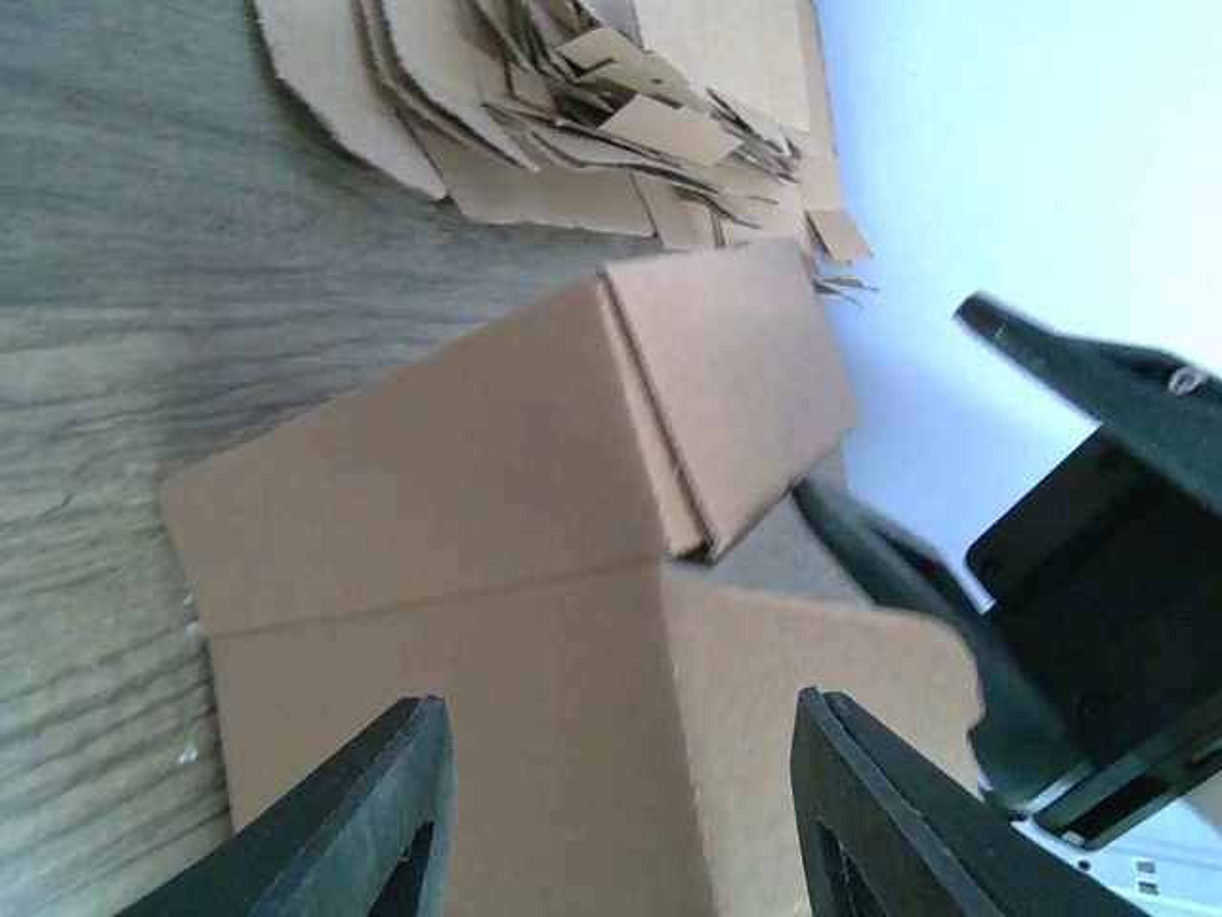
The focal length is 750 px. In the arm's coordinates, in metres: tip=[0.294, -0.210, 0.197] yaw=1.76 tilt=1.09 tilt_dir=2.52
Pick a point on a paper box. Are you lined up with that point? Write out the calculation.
Paper box: pixel (461, 533)
Spot straight below the gripper: (69, 687)
Gap right in the picture ≈ 0.023 m
Gap up in the picture ≈ 0.033 m
Picture right, in the arm's axes = (cos(yaw), sin(yaw)) = (cos(1.76), sin(1.76)) = (-0.188, 0.982)
Picture up, in the arm's axes = (-sin(yaw), cos(yaw)) = (-0.982, -0.188)
Move = gap right * picture right + gap up * picture up = 0.023 * (-0.188, 0.982) + 0.033 * (-0.982, -0.188) = (-0.037, 0.016) m
Target = tip + move = (0.294, -0.210) + (-0.037, 0.016) = (0.257, -0.194) m
Length of the move = sqrt((-0.037)^2 + 0.016^2) = 0.040 m
Lined up (within 0.02 m)? 0.040 >= 0.02, so no
